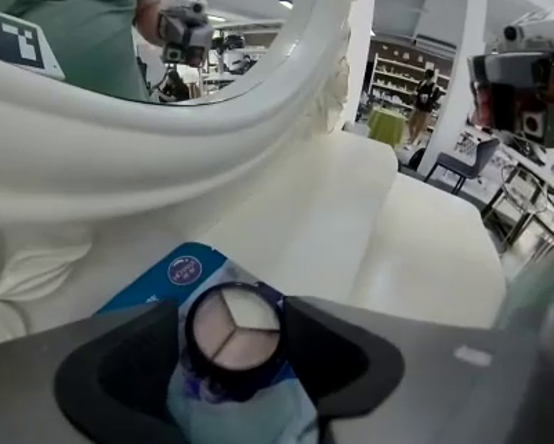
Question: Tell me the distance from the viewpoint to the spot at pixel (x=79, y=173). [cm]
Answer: 5 centimetres

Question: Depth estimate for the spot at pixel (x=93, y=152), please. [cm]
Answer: 5 centimetres

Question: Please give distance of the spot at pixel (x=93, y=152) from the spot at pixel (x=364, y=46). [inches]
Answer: 37 inches

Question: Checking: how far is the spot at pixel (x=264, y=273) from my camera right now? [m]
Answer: 0.15 metres

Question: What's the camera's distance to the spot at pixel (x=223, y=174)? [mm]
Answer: 123 millimetres

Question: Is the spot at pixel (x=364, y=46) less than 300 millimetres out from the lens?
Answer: no

